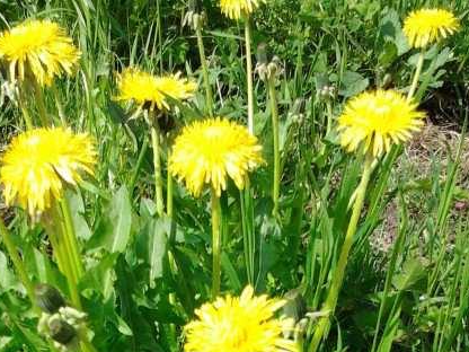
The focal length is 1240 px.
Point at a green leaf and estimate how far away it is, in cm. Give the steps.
Location: (114, 225)
Edge pixels: (104, 248), (126, 187)
Size in the image = sqrt((126 - 104)**2 + (248 - 187)**2) = 65 px
Actual size ~ 3.5 cm
Depth = focal length * actual size / size in the image = 1240 * 3.5 / 65 = 66.8 cm
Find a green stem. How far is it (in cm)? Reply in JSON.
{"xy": [342, 262], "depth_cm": 56.6}
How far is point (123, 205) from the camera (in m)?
0.669
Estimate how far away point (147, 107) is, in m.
0.668
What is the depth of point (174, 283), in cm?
68.1
